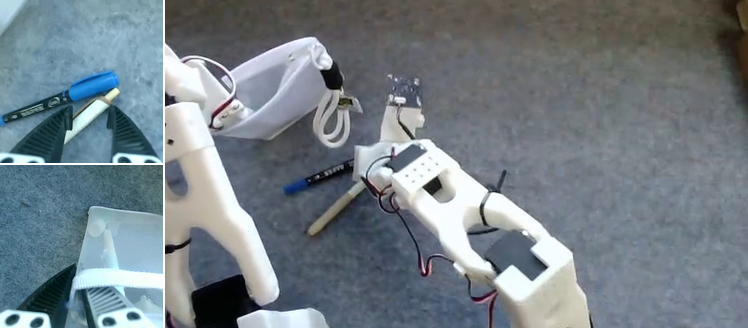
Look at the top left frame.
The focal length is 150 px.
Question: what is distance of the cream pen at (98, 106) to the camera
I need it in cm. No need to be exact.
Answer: 12 cm

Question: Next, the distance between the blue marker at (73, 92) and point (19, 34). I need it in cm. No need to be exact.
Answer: 9 cm

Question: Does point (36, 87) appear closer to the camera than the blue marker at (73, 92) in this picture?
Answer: no

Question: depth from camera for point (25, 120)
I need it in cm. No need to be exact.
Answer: 16 cm

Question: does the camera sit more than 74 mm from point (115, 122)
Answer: yes

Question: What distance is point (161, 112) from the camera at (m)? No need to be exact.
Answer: 0.11 m

